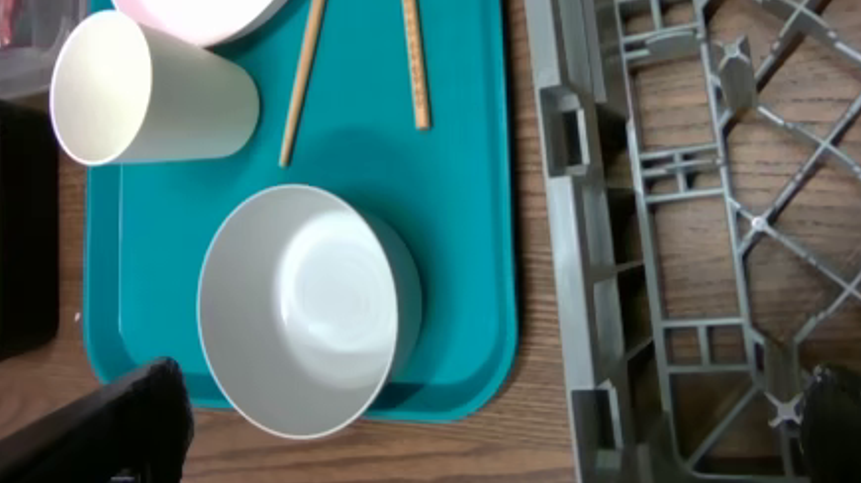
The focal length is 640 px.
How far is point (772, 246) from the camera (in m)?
0.269
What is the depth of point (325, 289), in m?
0.352
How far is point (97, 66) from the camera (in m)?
0.330
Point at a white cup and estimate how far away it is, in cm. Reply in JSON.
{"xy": [153, 101], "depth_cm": 30.4}
